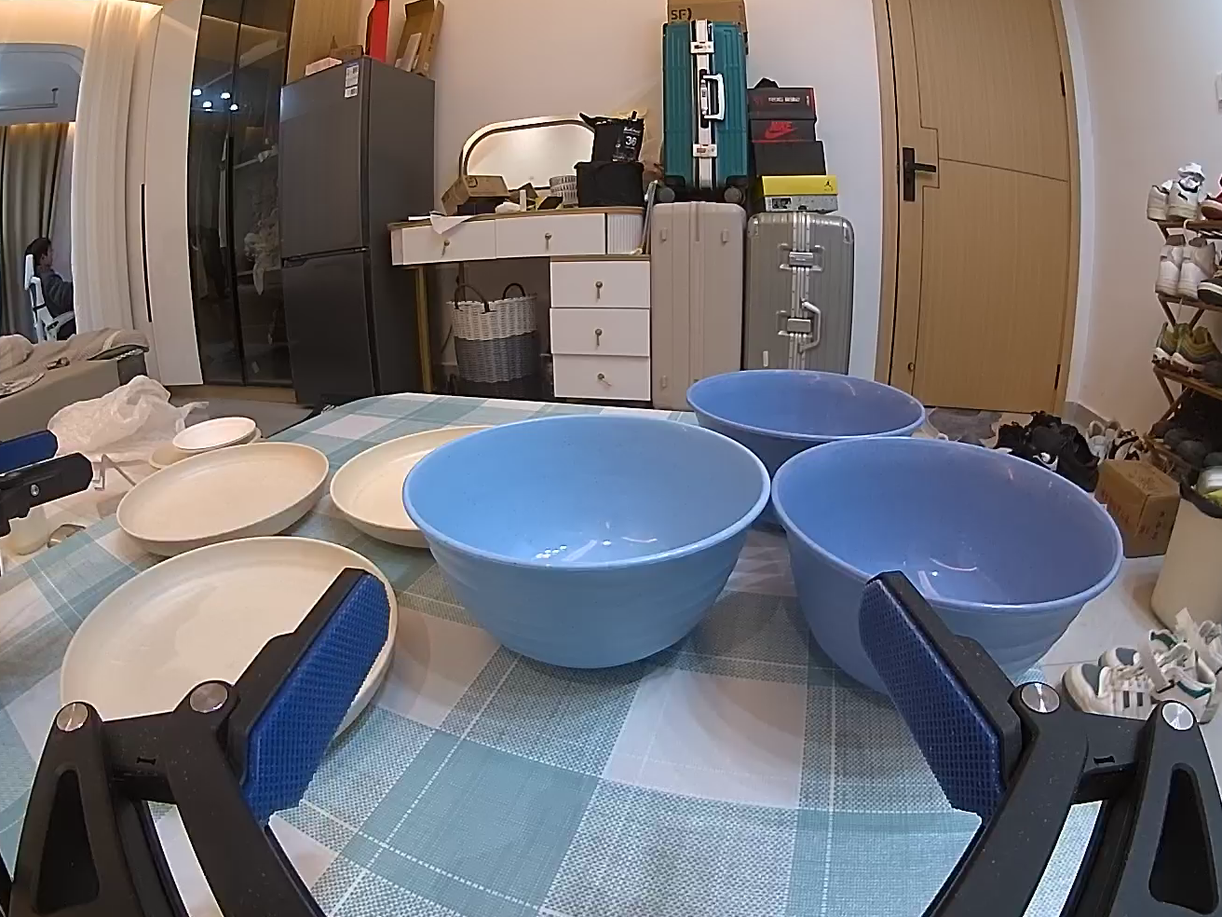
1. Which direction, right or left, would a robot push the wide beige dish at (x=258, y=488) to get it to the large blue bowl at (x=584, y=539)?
Right
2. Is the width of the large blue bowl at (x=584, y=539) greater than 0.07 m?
Yes
